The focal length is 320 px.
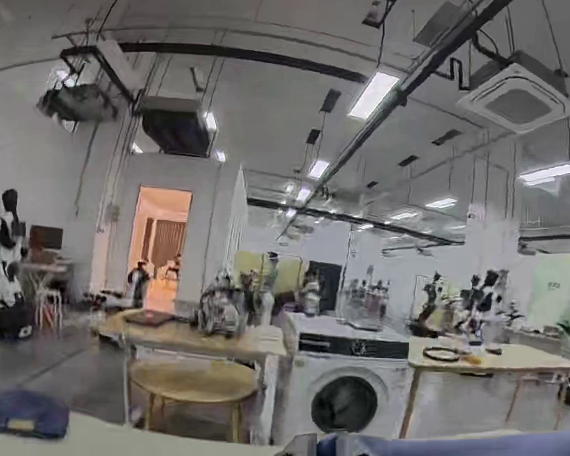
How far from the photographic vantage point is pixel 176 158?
6.338 meters

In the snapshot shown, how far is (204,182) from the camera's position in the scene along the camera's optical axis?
6.344m

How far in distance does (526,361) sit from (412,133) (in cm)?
736.4

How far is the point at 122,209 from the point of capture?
6.039 meters

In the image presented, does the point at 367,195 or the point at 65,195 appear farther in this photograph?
the point at 367,195

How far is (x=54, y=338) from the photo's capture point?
2.921m

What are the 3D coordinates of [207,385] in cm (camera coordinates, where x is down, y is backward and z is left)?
(83.2, -154.6, 44.4)

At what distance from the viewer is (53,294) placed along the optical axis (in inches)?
132.88

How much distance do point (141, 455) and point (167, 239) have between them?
5865 mm

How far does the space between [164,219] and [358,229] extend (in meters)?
5.006

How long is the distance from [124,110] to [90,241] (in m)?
2.536

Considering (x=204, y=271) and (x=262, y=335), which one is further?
(x=204, y=271)

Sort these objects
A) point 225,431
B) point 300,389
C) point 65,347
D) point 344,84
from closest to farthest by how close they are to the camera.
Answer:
point 300,389 → point 225,431 → point 65,347 → point 344,84

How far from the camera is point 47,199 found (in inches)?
181.12

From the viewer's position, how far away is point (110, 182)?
557.3cm

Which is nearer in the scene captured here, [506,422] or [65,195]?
[506,422]

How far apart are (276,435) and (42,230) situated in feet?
15.742

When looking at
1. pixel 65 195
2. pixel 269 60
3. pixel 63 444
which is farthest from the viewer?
pixel 65 195

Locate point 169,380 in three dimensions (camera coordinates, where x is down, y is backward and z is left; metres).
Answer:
(0.793, -1.526, 0.654)

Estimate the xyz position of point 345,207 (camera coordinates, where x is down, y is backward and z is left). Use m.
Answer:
(-0.619, -8.938, -1.680)

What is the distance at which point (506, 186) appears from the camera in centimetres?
619.4

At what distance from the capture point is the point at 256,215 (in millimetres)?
8778

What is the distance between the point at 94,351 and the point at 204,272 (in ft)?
10.744
